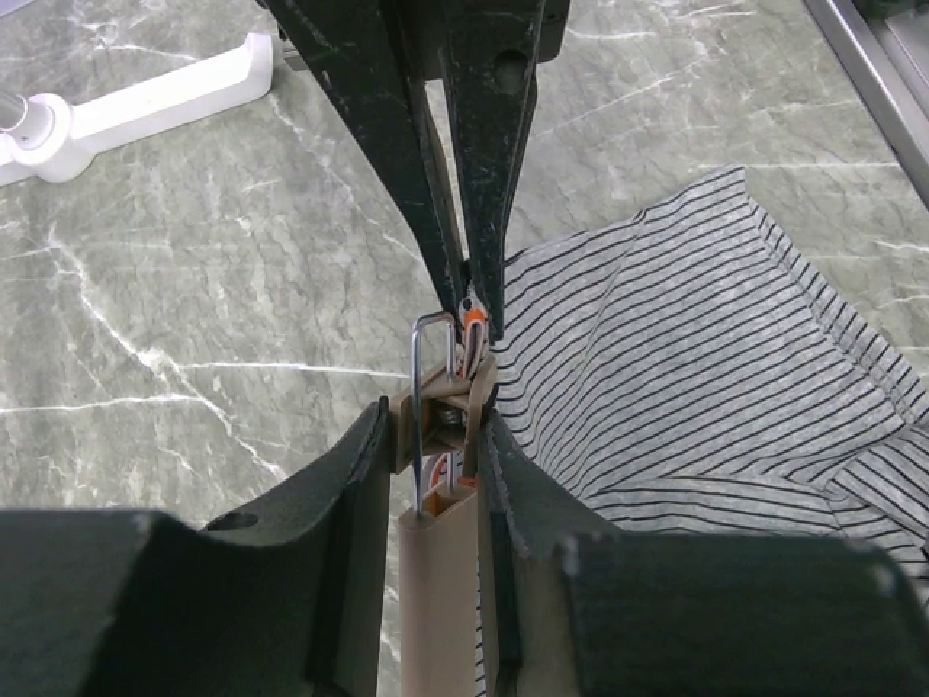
Q: Is the gripper's aim off the silver hook at column 450, row 320 by no more than 0.9 in? True or false?
A: true
Q: Forward distance along the approach axis, fingertips to the silver hook at column 450, row 320?
A: 1.0 in
